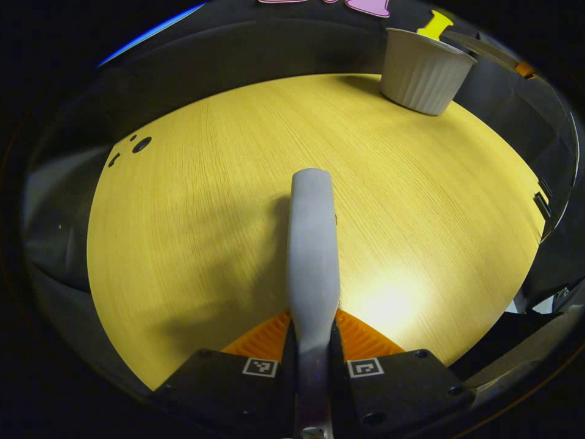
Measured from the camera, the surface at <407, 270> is 0.174 meters away.
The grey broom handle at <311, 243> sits 0.125 meters from the camera.
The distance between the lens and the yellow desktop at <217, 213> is 0.218 meters.
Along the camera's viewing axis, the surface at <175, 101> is 0.332 meters out.
